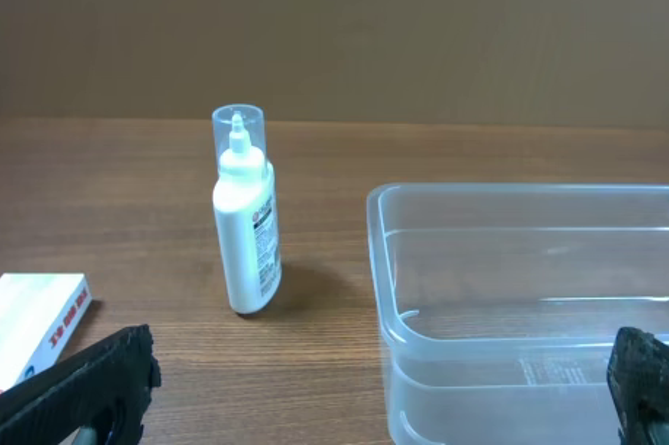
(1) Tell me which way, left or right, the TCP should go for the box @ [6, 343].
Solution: Left
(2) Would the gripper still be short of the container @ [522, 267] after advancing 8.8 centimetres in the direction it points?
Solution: Yes
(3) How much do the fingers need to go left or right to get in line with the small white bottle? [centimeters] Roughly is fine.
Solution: Left 9 centimetres
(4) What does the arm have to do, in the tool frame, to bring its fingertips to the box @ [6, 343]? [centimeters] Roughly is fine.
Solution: Left 22 centimetres, down 13 centimetres and forward 13 centimetres
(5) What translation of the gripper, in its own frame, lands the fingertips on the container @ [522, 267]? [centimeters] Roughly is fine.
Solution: Right 10 centimetres, down 13 centimetres and forward 21 centimetres
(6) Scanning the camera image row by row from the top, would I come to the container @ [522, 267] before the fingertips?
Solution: Yes
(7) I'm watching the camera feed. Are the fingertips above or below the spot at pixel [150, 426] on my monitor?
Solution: Above
